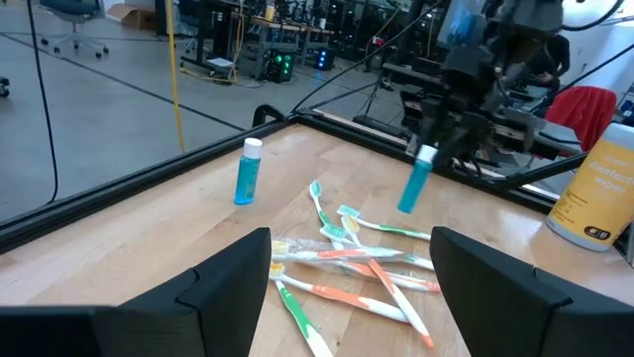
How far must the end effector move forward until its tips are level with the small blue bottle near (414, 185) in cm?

30.1 centimetres

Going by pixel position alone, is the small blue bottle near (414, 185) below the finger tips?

no

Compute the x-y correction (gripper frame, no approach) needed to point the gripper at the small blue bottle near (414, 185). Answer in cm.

right 11.4 centimetres, down 9.4 centimetres

